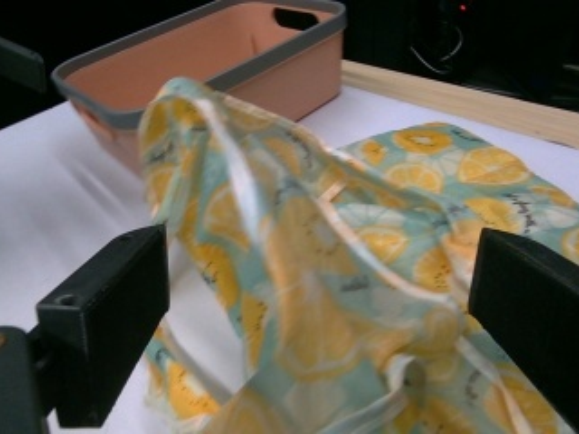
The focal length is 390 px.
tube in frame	no
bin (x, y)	column 295, row 76
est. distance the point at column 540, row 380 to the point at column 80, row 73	46.7 centimetres
